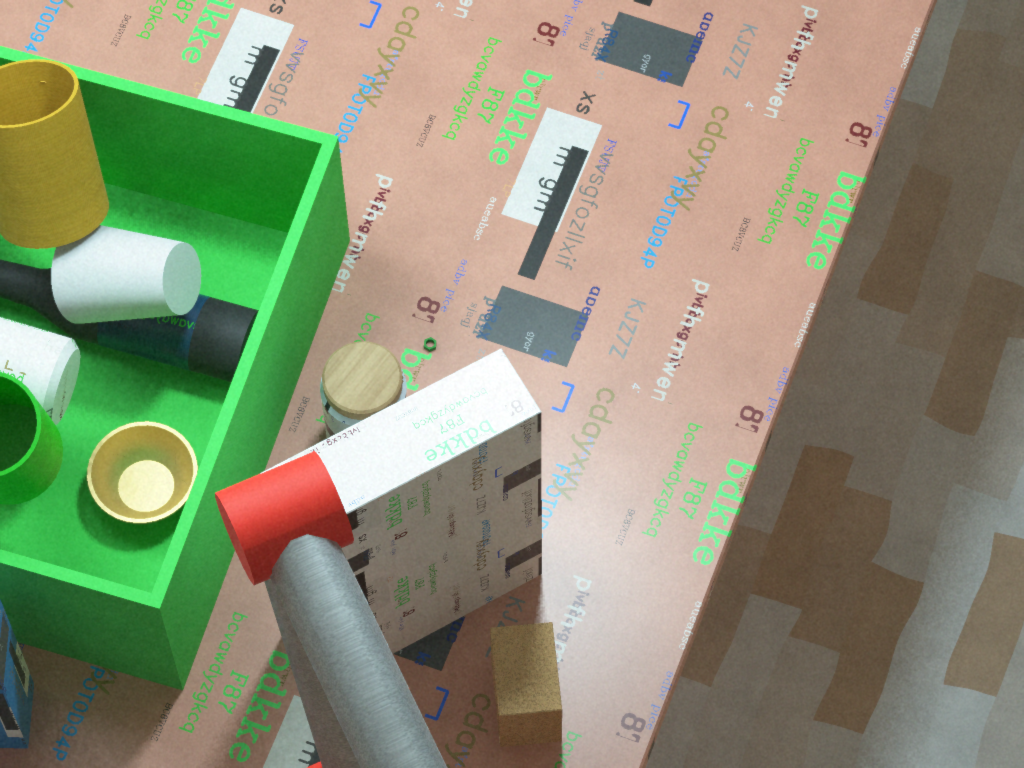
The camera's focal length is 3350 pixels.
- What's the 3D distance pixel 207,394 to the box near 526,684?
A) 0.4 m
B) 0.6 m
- A) 0.4 m
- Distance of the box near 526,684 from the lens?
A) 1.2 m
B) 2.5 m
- B) 2.5 m
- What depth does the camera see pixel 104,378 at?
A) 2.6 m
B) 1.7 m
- A) 2.6 m
